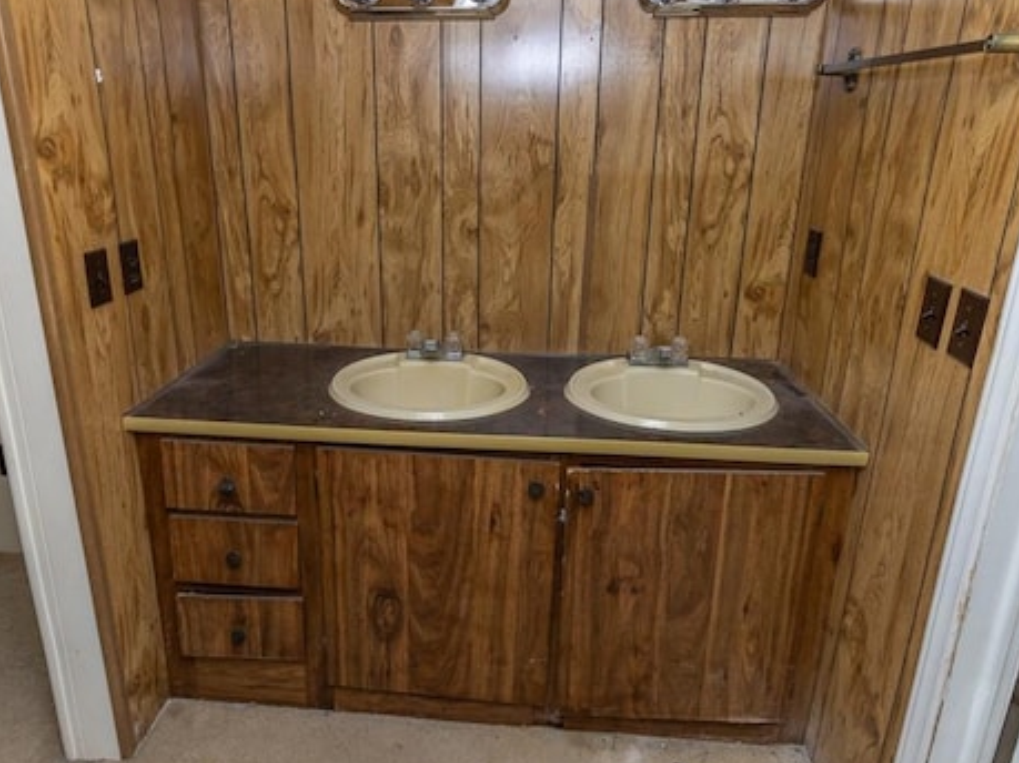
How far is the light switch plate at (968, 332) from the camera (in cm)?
107.2
